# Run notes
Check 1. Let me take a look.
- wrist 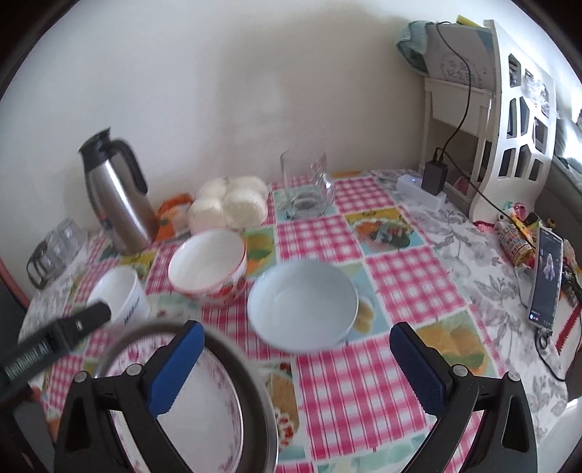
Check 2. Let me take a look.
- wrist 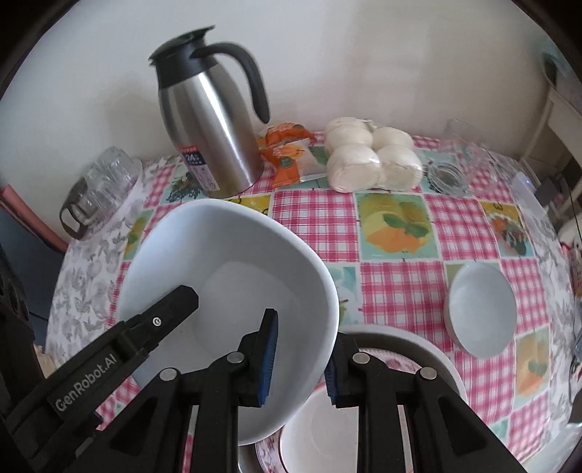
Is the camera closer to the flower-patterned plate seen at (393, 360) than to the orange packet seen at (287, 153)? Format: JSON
{"answer": true}
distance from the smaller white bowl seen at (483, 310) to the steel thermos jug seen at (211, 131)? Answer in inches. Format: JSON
{"answer_in": 16.5}
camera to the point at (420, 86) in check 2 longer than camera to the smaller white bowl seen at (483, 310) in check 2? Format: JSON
{"answer": true}
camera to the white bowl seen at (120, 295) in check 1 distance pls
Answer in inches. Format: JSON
{"answer_in": 11.5}
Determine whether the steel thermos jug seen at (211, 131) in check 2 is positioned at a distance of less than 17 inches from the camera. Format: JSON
{"answer": true}
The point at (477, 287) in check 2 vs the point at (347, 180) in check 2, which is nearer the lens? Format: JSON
{"answer": "point at (477, 287) in check 2"}
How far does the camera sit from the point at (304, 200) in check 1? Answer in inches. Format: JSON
{"answer_in": 15.4}
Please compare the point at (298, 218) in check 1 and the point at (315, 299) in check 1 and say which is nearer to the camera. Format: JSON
{"answer": "point at (315, 299) in check 1"}
